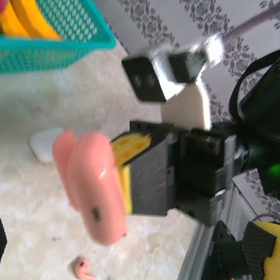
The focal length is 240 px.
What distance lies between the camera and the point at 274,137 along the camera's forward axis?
211 millimetres

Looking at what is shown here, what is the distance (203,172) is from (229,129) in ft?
0.234

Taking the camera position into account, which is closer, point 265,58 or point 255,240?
point 255,240

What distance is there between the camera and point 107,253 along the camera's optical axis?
0.332 meters

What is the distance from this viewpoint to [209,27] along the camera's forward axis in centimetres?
64.8

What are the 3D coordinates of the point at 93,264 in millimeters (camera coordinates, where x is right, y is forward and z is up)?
(-61, 309, -163)

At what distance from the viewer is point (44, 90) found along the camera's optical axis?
1.282ft

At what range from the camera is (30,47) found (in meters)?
0.264

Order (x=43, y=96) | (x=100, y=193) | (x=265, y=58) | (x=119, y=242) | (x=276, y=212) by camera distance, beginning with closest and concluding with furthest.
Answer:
(x=100, y=193), (x=265, y=58), (x=119, y=242), (x=43, y=96), (x=276, y=212)

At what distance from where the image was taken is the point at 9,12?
0.354 metres

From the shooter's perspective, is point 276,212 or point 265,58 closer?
point 265,58

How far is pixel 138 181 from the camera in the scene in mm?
161

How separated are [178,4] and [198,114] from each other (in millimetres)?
580

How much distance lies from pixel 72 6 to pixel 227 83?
44.5cm

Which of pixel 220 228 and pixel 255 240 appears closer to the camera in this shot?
pixel 255 240

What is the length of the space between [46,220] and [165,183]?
0.191 m

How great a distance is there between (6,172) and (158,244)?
272mm

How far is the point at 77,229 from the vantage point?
0.316 meters

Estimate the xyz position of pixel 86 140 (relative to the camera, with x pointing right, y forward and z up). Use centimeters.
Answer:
(-2.7, 12.0, 0.0)

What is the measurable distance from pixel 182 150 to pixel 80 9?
366 mm

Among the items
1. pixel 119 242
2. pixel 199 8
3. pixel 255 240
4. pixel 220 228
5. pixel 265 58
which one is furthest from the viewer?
pixel 199 8

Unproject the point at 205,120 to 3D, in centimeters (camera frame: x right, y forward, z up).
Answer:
(5.0, 19.0, 1.4)

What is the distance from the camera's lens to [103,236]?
120 millimetres
